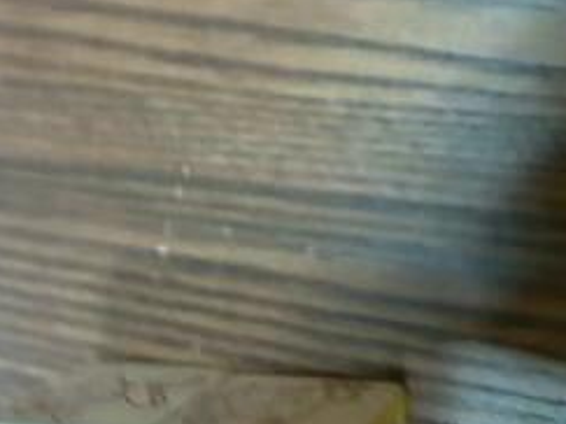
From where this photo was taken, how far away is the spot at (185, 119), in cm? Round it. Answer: 13 cm.
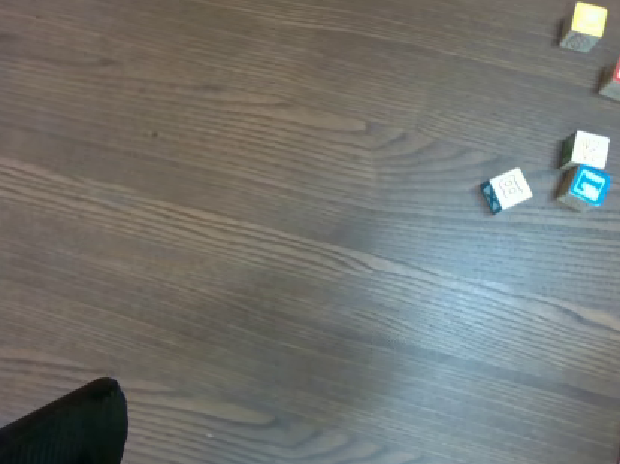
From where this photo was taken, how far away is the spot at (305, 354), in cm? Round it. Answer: 44 cm.
